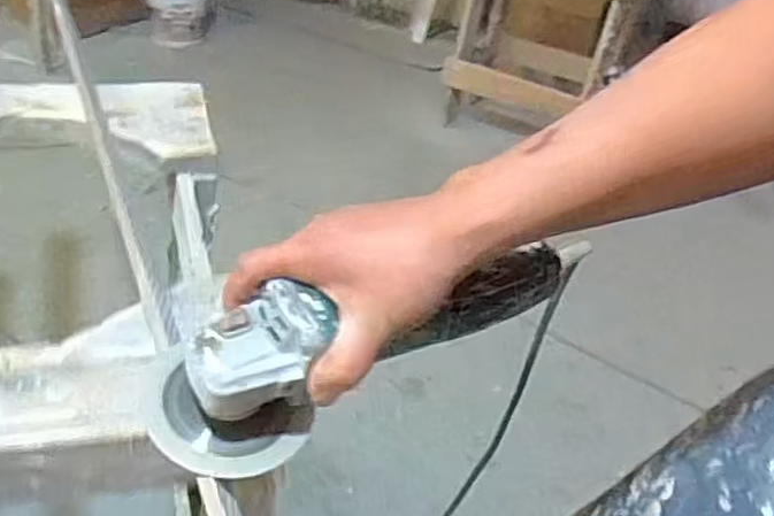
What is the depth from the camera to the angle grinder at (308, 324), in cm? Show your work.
Opposite edges: (182, 469), (543, 245)
Actual size parallel to the image plane: about 26.1 cm
Size in pixels = sqrt((543 - 182)^2 + (469 - 245)^2) = 425 px
Focal length: about 750 px
Distance from the camera = focal length * actual size / size in pixels = 750 * 26.1 / 425 = 46.1 cm
